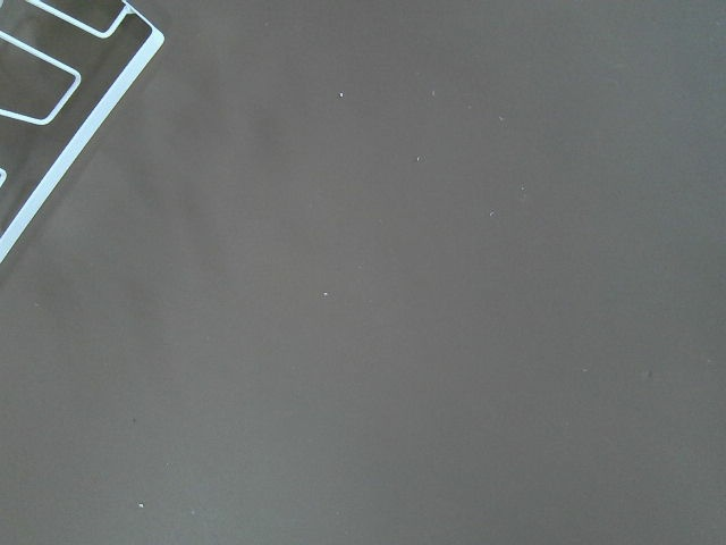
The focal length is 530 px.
Seen from the camera, the point at column 597, row 187 lies at a depth of 337 mm.
Seen from the camera, the point at column 471, row 206 lies at a depth of 345 mm.
Seen from the camera, the point at column 576, row 467 lies at a depth of 345 mm.
Seen from the camera, the point at column 693, row 41 lies at a depth of 328 mm.
Seen from the camera, the point at column 647, row 90 lies at a depth of 332 mm.
Seen from the camera, the point at column 27, row 195 lies at a depth of 373 mm.
From where the picture was taken, the point at column 216, row 470 is about 368 mm away.
Straight-line distance, the point at column 647, row 90 to the point at column 27, row 195: 423 mm.
